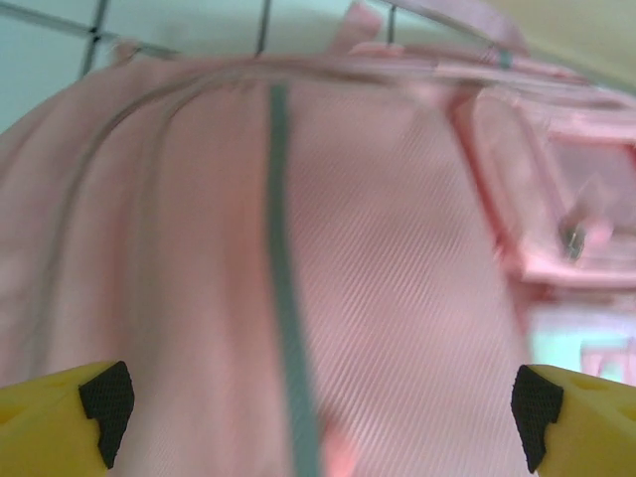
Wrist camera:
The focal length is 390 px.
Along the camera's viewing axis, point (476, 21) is 34 cm out.
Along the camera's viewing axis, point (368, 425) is 14 cm out.
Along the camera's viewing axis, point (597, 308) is 18 cm out.
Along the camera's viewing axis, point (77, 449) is 7 cm out.
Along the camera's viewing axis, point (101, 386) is 8 cm out.
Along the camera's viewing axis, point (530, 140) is 21 cm out.
